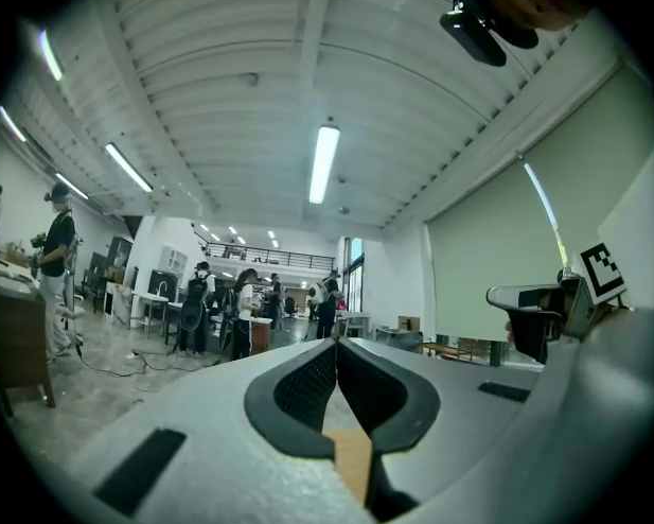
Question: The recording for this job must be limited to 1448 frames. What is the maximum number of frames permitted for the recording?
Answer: 1448 frames

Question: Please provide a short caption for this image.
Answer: Wide-angle gripper view of a busy indoor workspace

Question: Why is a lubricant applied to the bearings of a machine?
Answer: A lubricant reduces friction and wear between the moving surfaces of the bearings.

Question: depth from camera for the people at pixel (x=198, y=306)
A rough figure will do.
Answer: It's 2.1 m away.

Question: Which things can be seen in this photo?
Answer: The photo shows a dark gripper, several standing people, desks, ceiling lights, large window blinds, a railing and a black-and-white square marker.

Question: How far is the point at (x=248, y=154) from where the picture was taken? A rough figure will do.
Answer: It's 1.8 m away.

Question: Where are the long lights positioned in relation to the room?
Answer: Mostly on the ceiling

